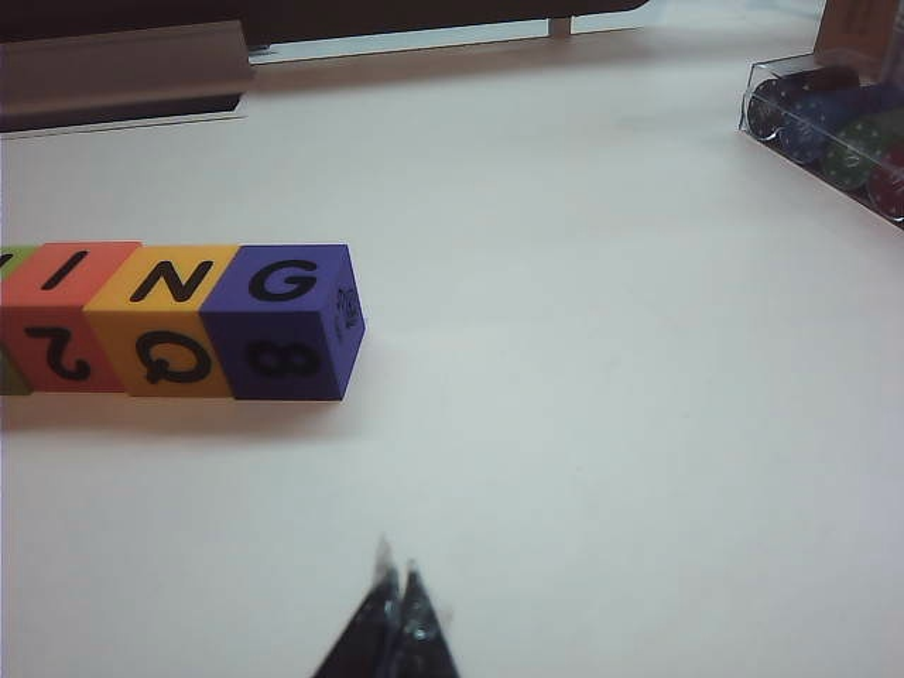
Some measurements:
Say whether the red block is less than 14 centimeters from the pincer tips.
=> Nope.
